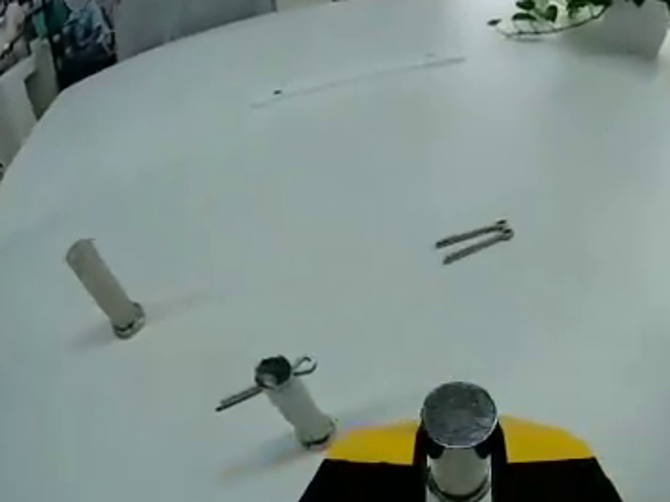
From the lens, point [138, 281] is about 262 millimetres away.
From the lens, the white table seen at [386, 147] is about 334 millimetres away.
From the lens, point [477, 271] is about 224 millimetres away.
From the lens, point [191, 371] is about 207 millimetres away.
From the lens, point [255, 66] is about 552 millimetres away.
